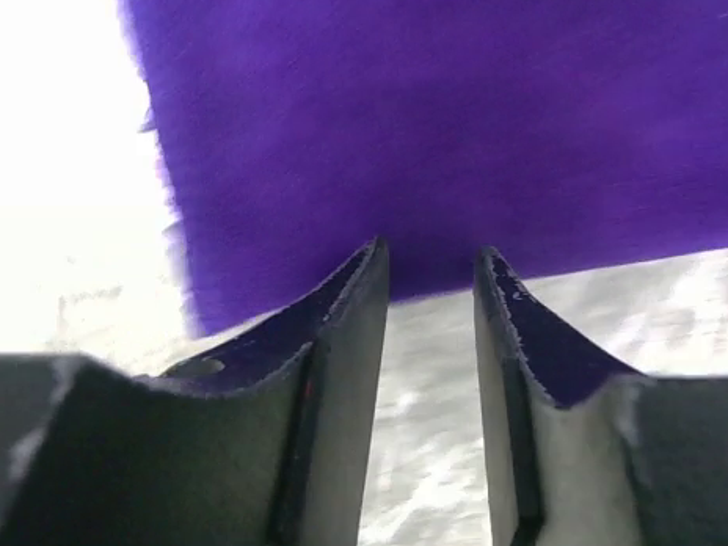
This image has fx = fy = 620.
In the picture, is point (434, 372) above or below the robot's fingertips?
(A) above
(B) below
(B) below
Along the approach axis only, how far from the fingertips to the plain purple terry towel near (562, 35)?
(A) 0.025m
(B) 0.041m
(B) 0.041m
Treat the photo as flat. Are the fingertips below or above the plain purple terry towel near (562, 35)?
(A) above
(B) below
(B) below
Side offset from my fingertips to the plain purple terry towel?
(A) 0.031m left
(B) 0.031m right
(B) 0.031m right
